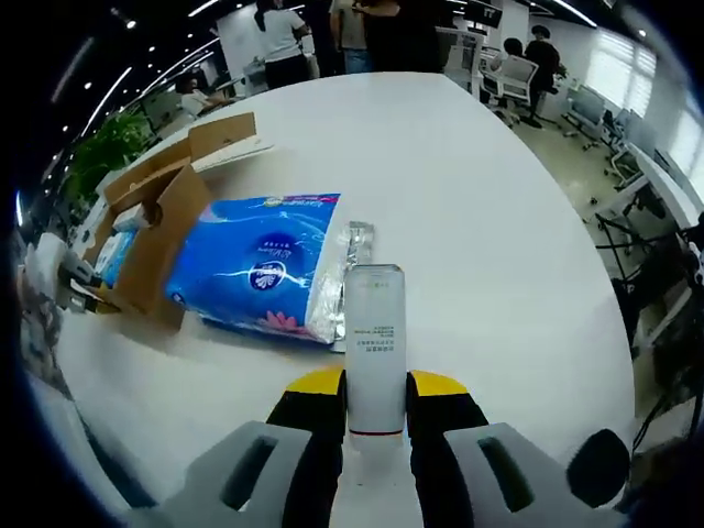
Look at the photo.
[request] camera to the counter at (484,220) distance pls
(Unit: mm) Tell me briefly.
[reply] Around 211mm.
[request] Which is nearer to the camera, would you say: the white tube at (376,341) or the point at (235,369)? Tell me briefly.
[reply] It's the white tube at (376,341).
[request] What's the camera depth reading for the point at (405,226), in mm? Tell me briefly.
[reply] Maybe 214mm.
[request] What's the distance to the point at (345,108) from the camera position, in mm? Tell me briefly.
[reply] 407mm.
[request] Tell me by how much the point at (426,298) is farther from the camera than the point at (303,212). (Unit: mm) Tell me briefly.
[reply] Just about 31mm.
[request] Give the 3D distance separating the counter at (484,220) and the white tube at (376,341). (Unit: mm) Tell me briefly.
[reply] Somewhere around 180mm.
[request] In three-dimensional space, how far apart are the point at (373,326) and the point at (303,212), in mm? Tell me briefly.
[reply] Close to 87mm.
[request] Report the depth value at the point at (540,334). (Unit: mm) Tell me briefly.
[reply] 145mm or so.
